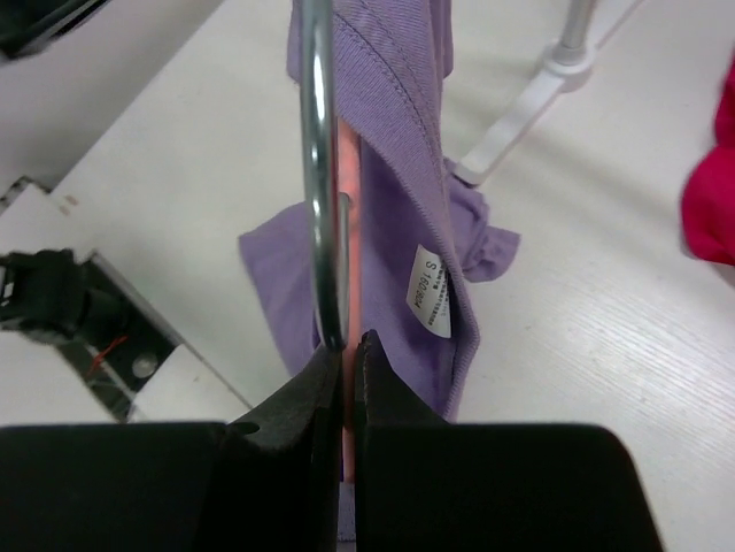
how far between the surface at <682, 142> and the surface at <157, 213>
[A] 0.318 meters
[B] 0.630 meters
B
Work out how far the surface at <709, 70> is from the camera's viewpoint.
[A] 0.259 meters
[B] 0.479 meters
B
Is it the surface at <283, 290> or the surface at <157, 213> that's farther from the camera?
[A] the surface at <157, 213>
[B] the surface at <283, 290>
A
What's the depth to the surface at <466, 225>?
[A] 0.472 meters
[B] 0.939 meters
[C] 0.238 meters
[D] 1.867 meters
A
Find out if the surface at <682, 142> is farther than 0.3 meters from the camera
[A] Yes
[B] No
A
